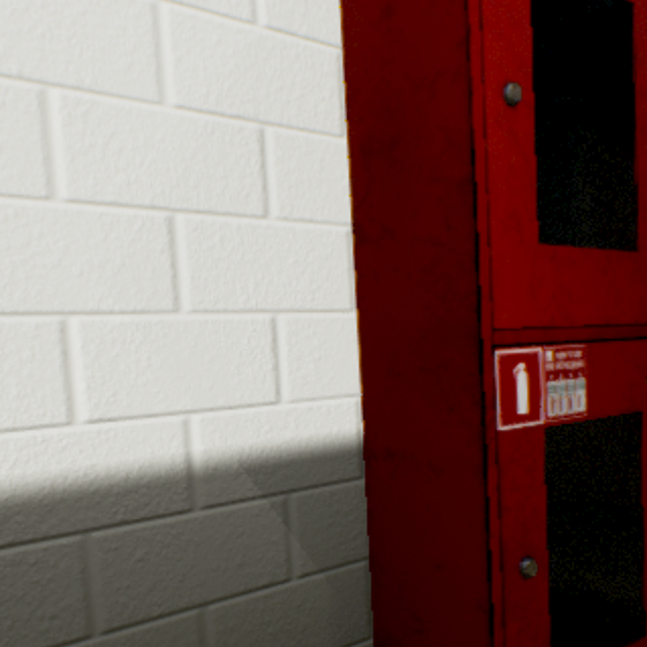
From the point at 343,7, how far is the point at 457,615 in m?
1.16

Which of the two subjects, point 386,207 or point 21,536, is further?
point 386,207

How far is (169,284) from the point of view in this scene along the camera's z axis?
107cm

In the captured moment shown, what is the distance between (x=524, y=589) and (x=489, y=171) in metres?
0.71

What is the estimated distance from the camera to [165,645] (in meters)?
0.98

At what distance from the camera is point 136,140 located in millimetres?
1058

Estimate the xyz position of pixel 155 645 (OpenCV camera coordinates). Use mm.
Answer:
(-272, 528, 966)

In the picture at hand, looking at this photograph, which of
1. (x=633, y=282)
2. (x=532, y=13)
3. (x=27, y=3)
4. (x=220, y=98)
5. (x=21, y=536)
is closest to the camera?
(x=21, y=536)

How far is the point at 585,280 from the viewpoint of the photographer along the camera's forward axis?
1.35 metres

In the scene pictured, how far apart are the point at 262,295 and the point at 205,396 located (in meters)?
0.22

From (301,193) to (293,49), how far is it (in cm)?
26

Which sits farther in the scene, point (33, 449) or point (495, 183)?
point (495, 183)

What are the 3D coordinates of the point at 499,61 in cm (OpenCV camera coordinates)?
(27, -41, 121)

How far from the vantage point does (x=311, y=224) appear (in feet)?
4.23

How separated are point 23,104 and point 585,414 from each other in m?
1.11

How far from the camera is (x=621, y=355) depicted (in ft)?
4.66

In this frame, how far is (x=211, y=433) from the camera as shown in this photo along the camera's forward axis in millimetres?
1089

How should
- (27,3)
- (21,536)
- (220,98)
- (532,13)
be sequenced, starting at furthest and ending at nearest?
(532,13) > (220,98) > (27,3) > (21,536)

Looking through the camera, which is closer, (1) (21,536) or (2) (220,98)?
(1) (21,536)

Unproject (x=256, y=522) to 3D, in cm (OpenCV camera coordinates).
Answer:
(-12, 36, 113)

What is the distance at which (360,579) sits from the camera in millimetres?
1287

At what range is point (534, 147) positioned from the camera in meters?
1.27

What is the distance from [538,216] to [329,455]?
1.82ft
